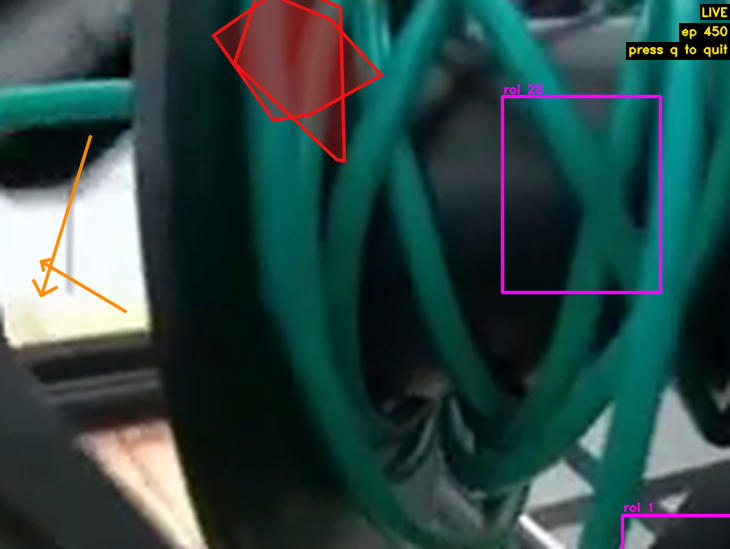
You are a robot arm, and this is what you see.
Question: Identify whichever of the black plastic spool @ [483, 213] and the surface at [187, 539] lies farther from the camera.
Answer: the surface at [187, 539]

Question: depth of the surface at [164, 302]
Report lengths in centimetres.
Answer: Maybe 9.0 centimetres.

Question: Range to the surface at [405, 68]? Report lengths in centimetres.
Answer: The surface at [405, 68] sits about 10.1 centimetres away.

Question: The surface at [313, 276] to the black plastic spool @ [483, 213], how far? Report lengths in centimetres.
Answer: About 1.5 centimetres apart.

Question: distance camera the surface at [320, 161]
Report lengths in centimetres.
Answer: Depth: 10.0 centimetres.

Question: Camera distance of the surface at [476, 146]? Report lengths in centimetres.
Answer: I'd estimate 10.3 centimetres.

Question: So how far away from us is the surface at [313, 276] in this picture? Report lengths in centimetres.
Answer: Looks like 9.9 centimetres.

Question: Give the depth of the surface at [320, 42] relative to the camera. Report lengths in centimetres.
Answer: About 10.2 centimetres.

